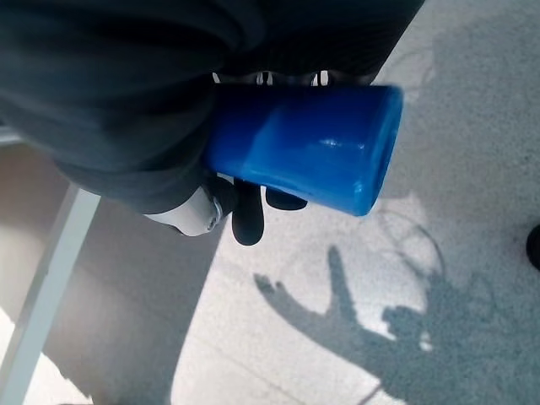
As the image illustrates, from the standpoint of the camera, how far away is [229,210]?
0.12m

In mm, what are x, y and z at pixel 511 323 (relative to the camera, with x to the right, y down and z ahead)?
(286, 121, 296)

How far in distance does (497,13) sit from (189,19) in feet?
1.84

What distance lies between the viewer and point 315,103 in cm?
7.9

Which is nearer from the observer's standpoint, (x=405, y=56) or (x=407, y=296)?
(x=407, y=296)

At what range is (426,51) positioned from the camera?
1.333 ft

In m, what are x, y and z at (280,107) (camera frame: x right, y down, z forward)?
(0.007, -0.033, 0.082)

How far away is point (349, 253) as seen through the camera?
379mm

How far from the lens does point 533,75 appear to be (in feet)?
1.13

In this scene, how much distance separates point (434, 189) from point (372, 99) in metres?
0.35

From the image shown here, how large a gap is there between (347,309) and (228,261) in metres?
0.20

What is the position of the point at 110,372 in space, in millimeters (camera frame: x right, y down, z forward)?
(-263, 283, 481)

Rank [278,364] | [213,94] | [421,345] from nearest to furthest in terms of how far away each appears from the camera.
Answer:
[213,94] → [421,345] → [278,364]

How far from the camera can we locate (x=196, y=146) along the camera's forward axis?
72mm

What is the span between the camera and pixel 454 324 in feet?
1.04

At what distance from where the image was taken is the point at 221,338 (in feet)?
1.38

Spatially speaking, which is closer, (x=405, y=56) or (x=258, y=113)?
(x=258, y=113)

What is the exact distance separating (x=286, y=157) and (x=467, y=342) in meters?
0.37

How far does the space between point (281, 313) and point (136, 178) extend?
0.37 m

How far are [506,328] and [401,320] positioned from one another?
0.11 metres

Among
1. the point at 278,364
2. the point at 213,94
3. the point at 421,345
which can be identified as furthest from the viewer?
the point at 278,364

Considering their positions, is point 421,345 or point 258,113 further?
point 421,345

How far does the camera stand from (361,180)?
0.07 meters
